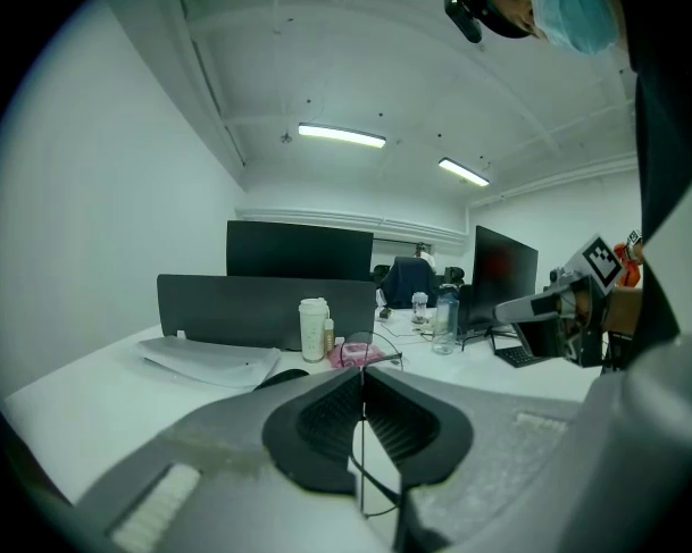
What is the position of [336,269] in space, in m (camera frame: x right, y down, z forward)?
(-0.039, -0.029, 0.725)

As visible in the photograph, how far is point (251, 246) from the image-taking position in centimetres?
63.2

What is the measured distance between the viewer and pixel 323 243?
2.289ft

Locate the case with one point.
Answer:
(288, 378)

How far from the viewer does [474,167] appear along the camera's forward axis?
8.459ft

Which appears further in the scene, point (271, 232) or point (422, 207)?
point (422, 207)

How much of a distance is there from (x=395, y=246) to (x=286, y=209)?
8.053ft

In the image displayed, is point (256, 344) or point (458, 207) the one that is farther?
point (458, 207)

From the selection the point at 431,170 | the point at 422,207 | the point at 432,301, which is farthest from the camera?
the point at 422,207

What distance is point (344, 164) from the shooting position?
122.87 inches

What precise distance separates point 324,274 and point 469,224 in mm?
4332

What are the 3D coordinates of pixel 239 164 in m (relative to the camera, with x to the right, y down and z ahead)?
(-2.060, -2.147, 2.686)

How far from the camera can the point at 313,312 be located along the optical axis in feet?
1.53

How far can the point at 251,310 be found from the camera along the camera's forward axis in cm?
51.9

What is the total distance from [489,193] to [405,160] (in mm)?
2117

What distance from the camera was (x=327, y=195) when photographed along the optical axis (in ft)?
10.35

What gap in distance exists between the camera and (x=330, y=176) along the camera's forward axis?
3162 mm

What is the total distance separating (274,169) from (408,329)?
371.6 cm
